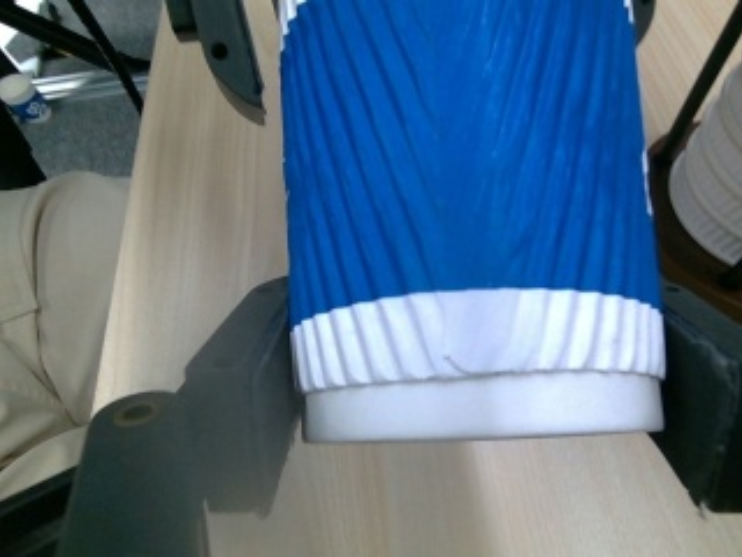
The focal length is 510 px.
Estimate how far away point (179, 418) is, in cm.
6.3
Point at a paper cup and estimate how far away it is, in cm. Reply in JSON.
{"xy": [476, 321], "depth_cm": 6.3}
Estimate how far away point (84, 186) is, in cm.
35.5
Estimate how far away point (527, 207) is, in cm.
6.5
